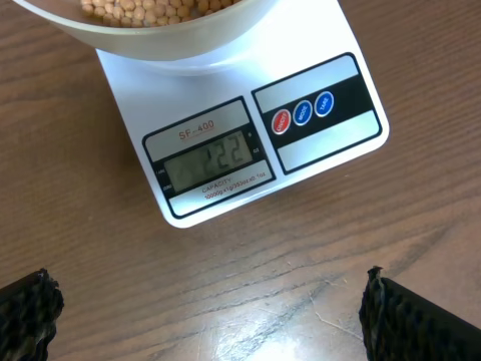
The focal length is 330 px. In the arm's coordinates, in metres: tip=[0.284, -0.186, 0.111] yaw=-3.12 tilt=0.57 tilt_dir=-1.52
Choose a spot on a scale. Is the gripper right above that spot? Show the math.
Scale: at (252, 114)
Going straight down, the gripper lands at: (214, 252)
Error right in the image ≈ 0.022 m
Error up in the image ≈ 0.086 m
Image right, in the arm's axes = (cos(yaw), sin(yaw)) = (cos(-3.12), sin(-3.12)) = (-1.000, -0.022)
Image up, in the arm's axes = (-sin(yaw), cos(yaw)) = (0.022, -1.000)
Move = error right × image right + error up × image up = 0.022 × (-1.000, -0.022) + 0.086 × (0.022, -1.000) = (-0.020, -0.086) m
Goal = tip + move = (0.284, -0.186) + (-0.020, -0.086) = (0.264, -0.272) m
Distance to move = √((-0.020)² + (-0.086)²) = 0.088 m
Lined up (within 0.02 m)? 0.088 ≥ 0.02, so no
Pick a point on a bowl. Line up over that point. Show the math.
Bowl: at (175, 41)
Going straight down, the gripper lands at: (214, 252)
Error right in the image ≈ -0.015 m
Error up in the image ≈ 0.092 m
Image right, in the arm's axes = (cos(yaw), sin(yaw)) = (cos(-3.12), sin(-3.12)) = (-1.000, -0.022)
Image up, in the arm's axes = (-sin(yaw), cos(yaw)) = (0.022, -1.000)
Move = error right × image right + error up × image up = -0.015 × (-1.000, -0.022) + 0.092 × (0.022, -1.000) = (0.017, -0.092) m
Goal = tip + move = (0.284, -0.186) + (0.017, -0.092) = (0.301, -0.278) m
Distance to move = √(0.017² + (-0.092)²) = 0.094 m
Lined up before moving (within 0.02 m)? 0.094 ≥ 0.02, so no
